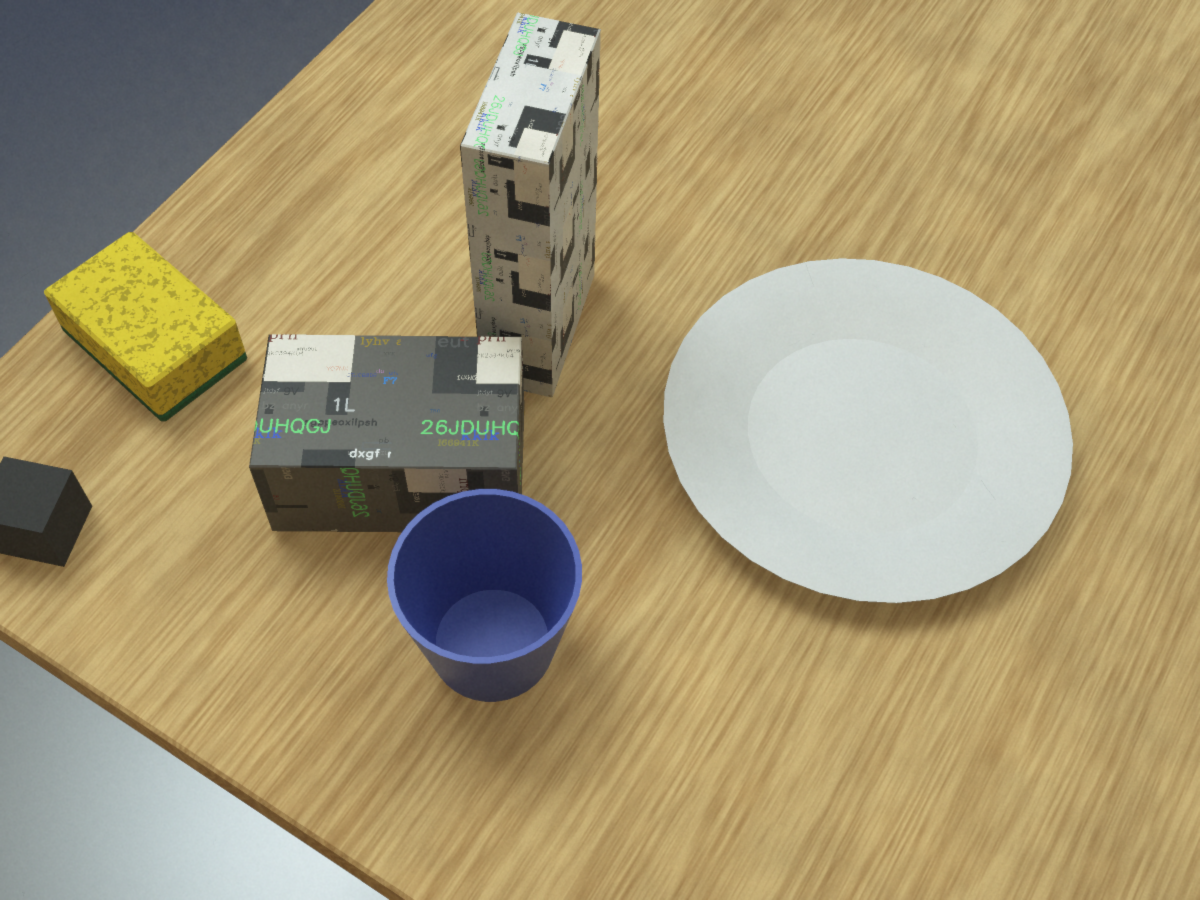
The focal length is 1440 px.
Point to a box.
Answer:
(383, 427)

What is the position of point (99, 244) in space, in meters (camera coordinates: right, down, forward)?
(-0.673, -0.276, 1.932)

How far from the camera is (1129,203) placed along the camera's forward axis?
0.887 meters

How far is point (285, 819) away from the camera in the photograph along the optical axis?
677mm

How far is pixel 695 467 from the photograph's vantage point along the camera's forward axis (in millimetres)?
762

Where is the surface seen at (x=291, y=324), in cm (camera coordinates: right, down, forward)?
(-17.7, -7.2, 82.6)

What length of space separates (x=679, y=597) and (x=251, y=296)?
0.310 metres

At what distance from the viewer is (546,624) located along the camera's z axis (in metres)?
0.724

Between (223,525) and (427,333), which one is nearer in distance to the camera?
(223,525)

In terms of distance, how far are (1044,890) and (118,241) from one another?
0.592 metres

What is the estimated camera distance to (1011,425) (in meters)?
0.786

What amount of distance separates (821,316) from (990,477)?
13.4cm

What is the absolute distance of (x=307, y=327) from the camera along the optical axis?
0.825m

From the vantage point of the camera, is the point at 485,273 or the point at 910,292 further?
the point at 910,292

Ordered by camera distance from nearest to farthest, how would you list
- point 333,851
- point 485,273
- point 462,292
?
1. point 333,851
2. point 485,273
3. point 462,292

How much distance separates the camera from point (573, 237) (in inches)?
29.46

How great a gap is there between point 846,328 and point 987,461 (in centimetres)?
11.2

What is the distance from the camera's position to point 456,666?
64.6 centimetres
